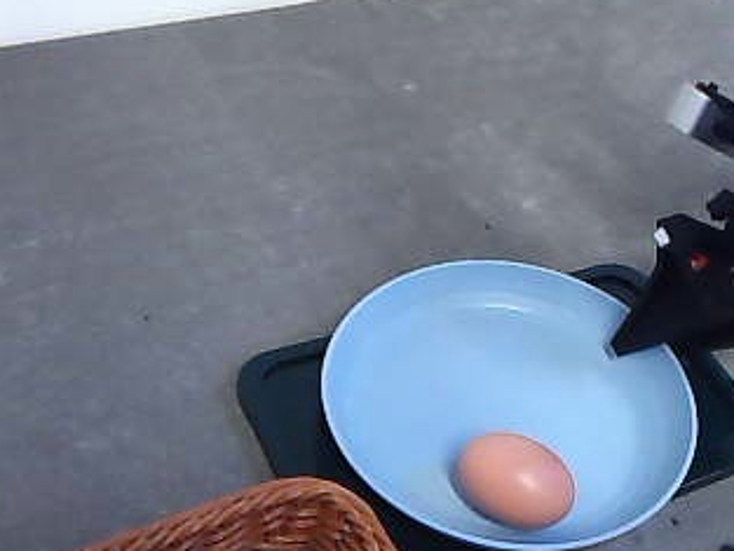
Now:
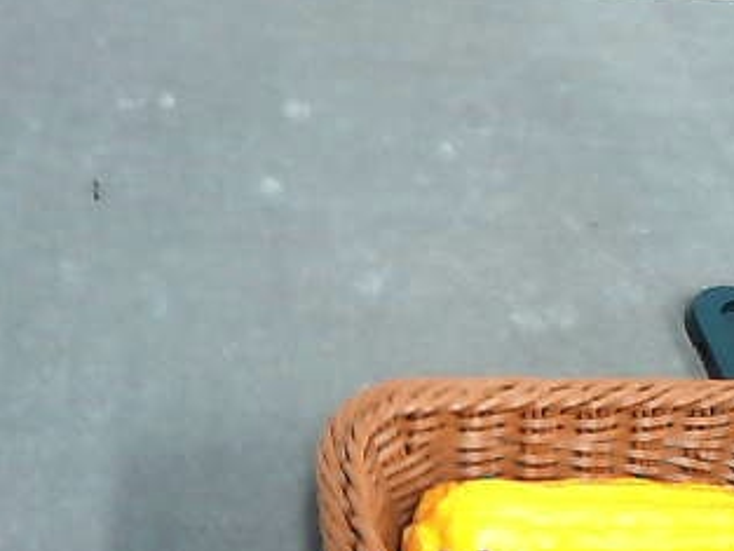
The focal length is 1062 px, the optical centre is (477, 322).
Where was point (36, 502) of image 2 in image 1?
out of view
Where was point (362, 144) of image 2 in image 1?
out of view
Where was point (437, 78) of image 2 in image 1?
out of view
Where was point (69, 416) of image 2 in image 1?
out of view
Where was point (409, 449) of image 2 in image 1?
out of view
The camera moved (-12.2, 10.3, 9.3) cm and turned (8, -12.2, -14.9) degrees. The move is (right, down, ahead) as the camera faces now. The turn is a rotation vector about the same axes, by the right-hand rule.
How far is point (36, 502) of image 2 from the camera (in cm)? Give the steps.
Same point in image 1: out of view, so can't triangulate
Depth by eye ≈ 35.5 cm
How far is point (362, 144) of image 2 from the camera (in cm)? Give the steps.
Same point in image 1: out of view, so can't triangulate
Depth by eye ≈ 56.1 cm
